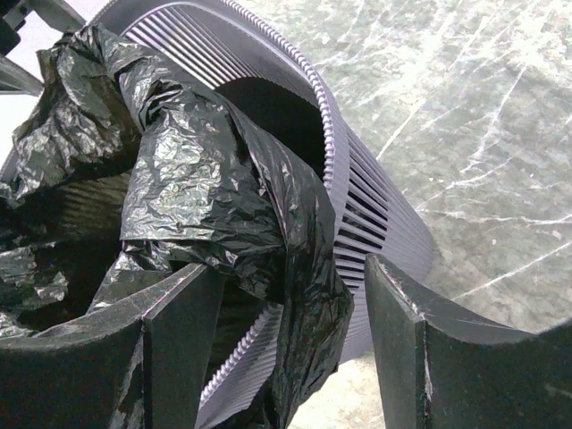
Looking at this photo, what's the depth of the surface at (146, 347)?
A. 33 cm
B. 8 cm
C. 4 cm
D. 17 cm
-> B
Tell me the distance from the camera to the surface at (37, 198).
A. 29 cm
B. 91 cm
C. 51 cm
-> A
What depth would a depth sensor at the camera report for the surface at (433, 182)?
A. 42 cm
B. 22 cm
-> A
